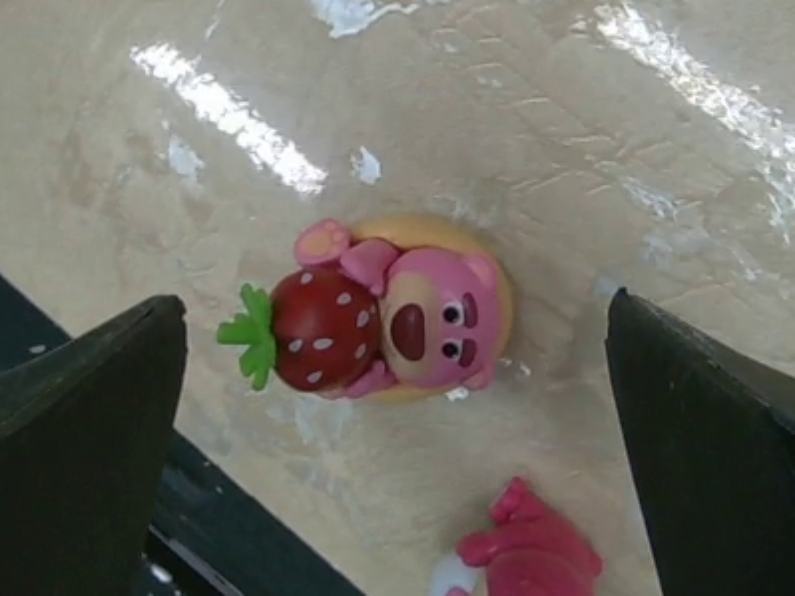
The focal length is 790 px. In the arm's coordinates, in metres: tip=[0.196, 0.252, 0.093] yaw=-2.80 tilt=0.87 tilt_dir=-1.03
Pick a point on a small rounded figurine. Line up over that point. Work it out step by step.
Small rounded figurine: at (395, 309)
Spot straight below the gripper: (439, 279)
Offset right in the picture: about -0.011 m
Offset up in the picture: about -0.007 m
Picture right, in the arm's axes = (cos(yaw), sin(yaw)) = (cos(-2.80), sin(-2.80)) = (-0.942, -0.335)
Picture up, in the arm's axes = (-sin(yaw), cos(yaw)) = (0.335, -0.942)
Move = offset right * picture right + offset up * picture up = -0.011 * (-0.942, -0.335) + (-0.007) * (0.335, -0.942) = (0.008, 0.010) m
New position = tip + move = (0.196, 0.252) + (0.008, 0.010) = (0.204, 0.262) m
Length of the move = sqrt(0.008^2 + 0.010^2) = 0.013 m
Already lined up (within 0.02 m)? 0.013 < 0.02, so yes
